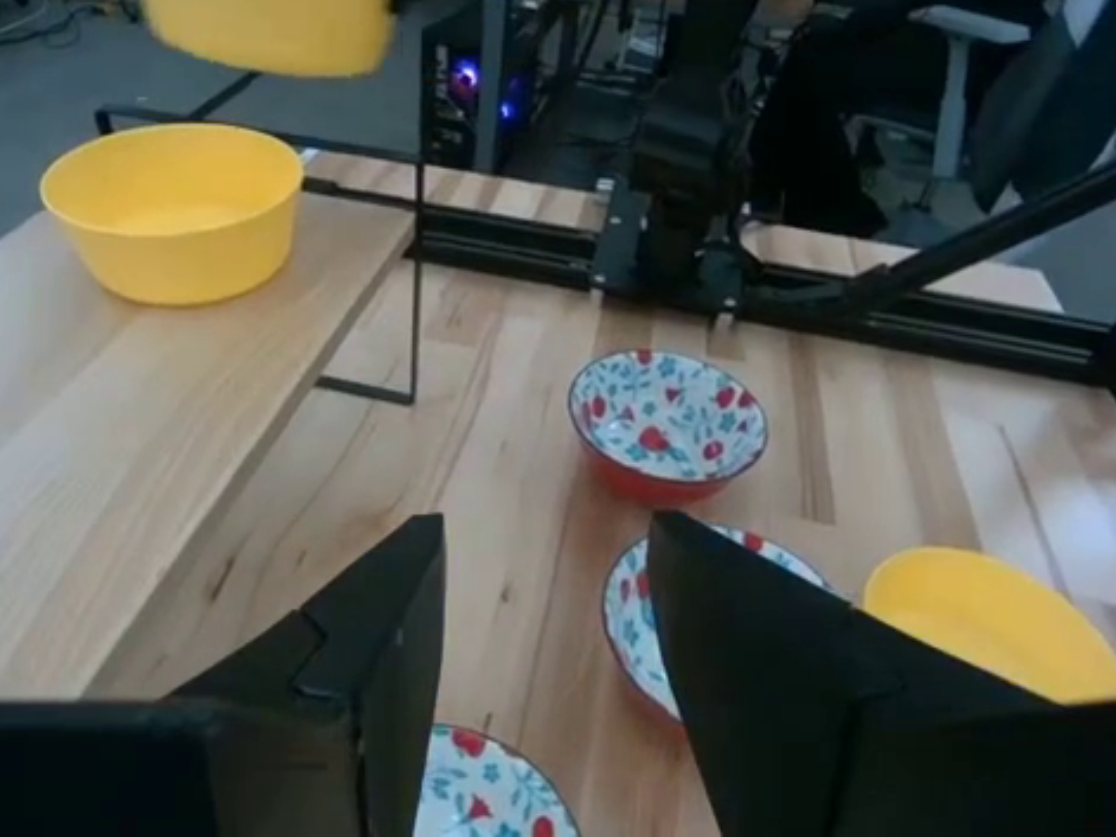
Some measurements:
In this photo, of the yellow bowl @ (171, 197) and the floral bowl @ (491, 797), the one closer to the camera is the floral bowl.
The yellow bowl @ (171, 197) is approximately 11 cm in width.
